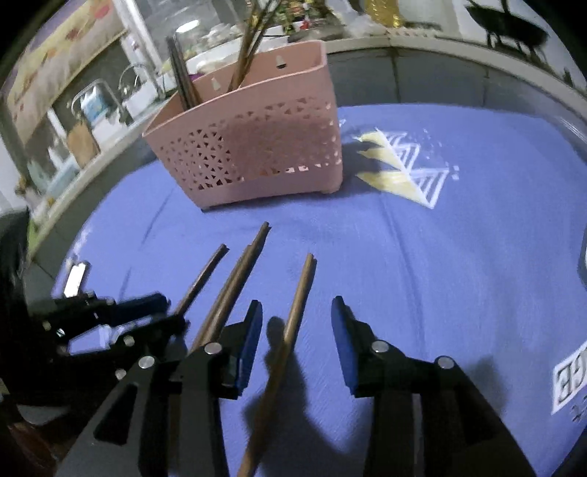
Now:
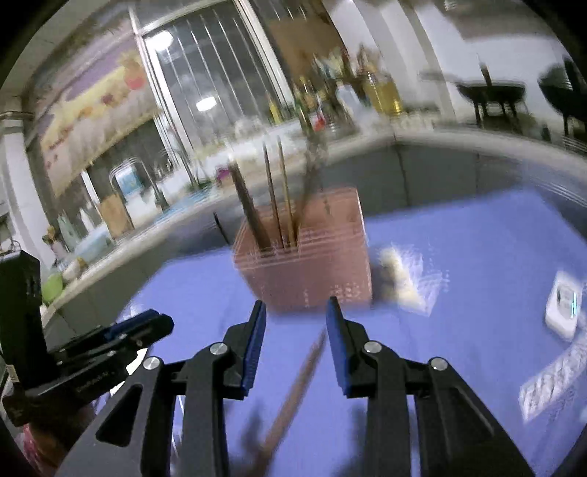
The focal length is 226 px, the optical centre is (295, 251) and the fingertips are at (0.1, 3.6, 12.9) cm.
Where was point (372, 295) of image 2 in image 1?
[343, 172]
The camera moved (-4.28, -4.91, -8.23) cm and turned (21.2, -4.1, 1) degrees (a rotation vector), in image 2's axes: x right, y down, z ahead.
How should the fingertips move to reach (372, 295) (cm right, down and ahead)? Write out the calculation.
Same point in image 1: (343, 172)
Lens distortion: too large to triangulate
Estimated depth ≈ 26.5 cm
Right of the camera ≈ 9.5 cm
Down from the camera ≈ 5.4 cm
Offset = (right, down, depth) - fingertips = (9.5, 5.4, 26.5) - (0.1, 3.6, 12.9) = (9.4, 1.8, 13.6) cm
Between the fingers? no
